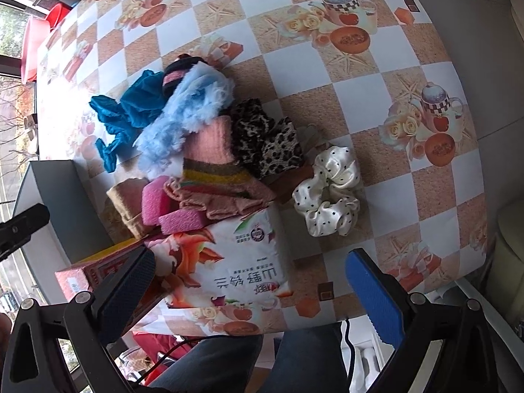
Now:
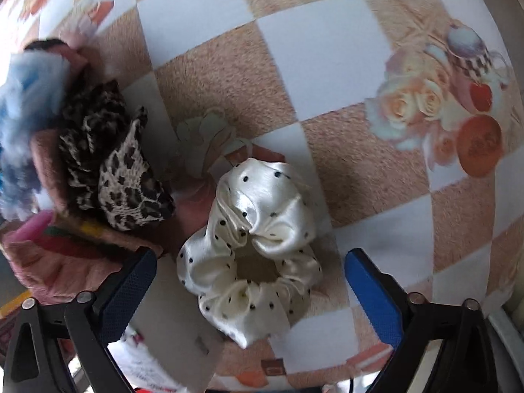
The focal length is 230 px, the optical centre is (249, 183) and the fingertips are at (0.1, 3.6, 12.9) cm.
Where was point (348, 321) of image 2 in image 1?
[373, 247]
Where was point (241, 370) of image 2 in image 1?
[302, 297]
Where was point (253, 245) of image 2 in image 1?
[330, 187]
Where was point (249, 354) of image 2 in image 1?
[310, 280]
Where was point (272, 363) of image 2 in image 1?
[325, 286]
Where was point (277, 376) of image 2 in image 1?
[327, 301]
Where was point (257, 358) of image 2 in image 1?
[315, 283]
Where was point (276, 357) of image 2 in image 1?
[329, 280]
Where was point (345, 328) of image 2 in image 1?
[371, 254]
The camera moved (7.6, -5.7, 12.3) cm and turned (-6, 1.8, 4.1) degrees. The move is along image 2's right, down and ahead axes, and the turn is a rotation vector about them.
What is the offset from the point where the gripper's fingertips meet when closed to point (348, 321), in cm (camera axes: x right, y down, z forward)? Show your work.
Match in image 1: (373, 247)
Lens distortion: too large to triangulate
Depth by eye ≈ 13.4 cm
Right of the camera ≈ 7.3 cm
Down from the camera ≈ 10.1 cm
Offset = (right, down, depth) − fingertips = (7.3, 10.1, 13.4) − (0.1, 3.6, 12.9) = (7.2, 6.5, 0.5) cm
Between the fingers? no
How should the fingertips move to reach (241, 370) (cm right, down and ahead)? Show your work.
Match in image 1: (302, 297)
Lens distortion: too large to triangulate
Depth by eye ≈ 16.0 cm
Right of the camera ≈ -0.7 cm
Down from the camera ≈ 17.3 cm
Offset = (right, down, depth) − fingertips = (-0.7, 17.3, 16.0) − (0.1, 3.6, 12.9) = (-0.8, 13.7, 3.1) cm
Between the fingers? no
